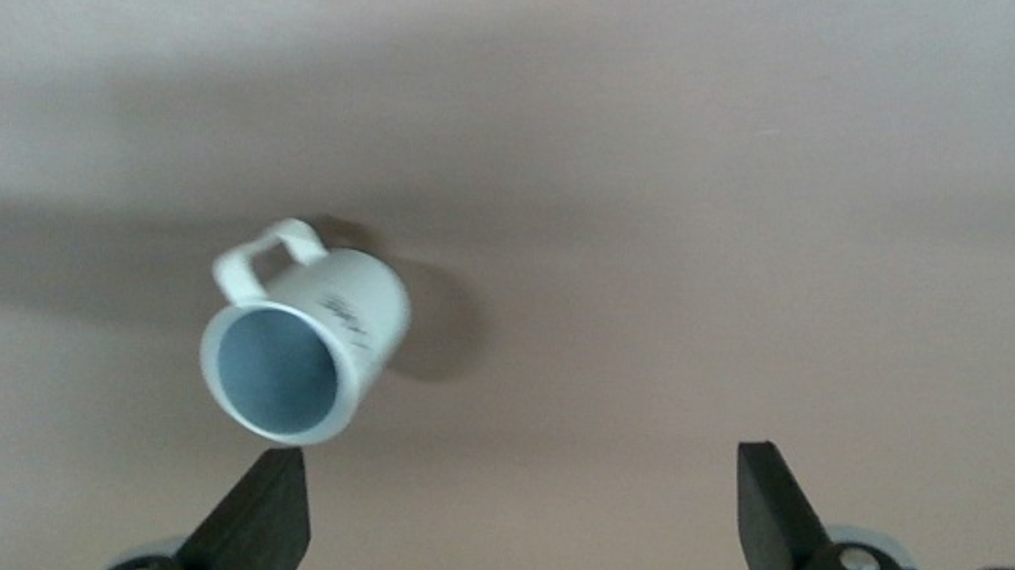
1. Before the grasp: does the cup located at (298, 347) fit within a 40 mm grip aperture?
No.
